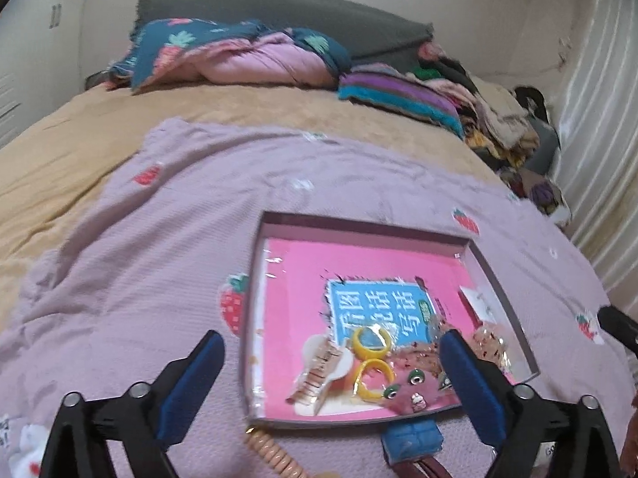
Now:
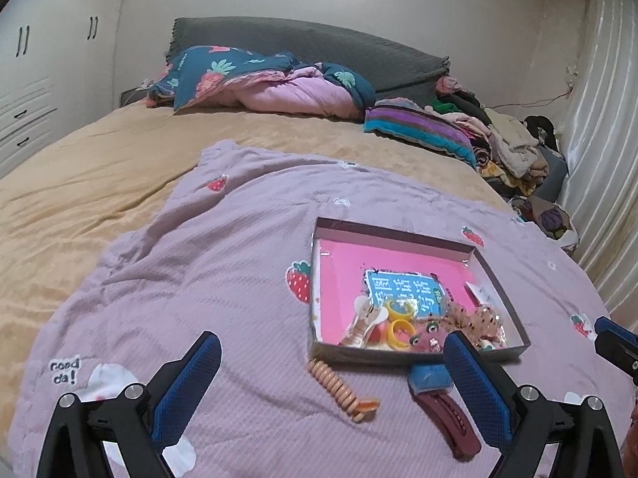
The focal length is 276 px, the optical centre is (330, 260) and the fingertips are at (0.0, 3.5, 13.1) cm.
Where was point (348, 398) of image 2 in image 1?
out of view
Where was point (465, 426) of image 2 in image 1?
out of view
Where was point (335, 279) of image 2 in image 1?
[287, 296]
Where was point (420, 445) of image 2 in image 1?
out of view
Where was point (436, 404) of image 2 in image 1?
[418, 472]
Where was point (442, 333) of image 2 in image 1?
[429, 384]
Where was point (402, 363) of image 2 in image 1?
[375, 422]
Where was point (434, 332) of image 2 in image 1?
[418, 384]
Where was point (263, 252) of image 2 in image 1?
[193, 265]
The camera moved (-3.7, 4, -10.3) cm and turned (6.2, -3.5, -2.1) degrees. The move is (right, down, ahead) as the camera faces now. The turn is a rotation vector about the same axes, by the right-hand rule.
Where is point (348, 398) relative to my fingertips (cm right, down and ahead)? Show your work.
Same point in image 1: out of view, so can't triangulate
Depth by eye: about 23.2 cm
Right of the camera: about 1.6 cm
Down from the camera: about 12.9 cm
From the fingertips = (right, down, depth) - fingertips = (1.6, 12.9, 23.2) - (0.0, 3.5, 13.1) = (1.6, 9.4, 10.1) cm
Between the fingers? no
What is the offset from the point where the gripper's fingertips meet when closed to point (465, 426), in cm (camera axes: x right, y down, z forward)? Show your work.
Same point in image 1: out of view, so can't triangulate
Depth by eye: about 21.8 cm
Right of the camera: about 13.8 cm
Down from the camera: about 17.1 cm
From the fingertips = (right, down, depth) - fingertips = (13.8, 17.1, 21.8) - (0.0, 3.5, 13.1) = (13.8, 13.6, 8.7) cm
Between the fingers? no
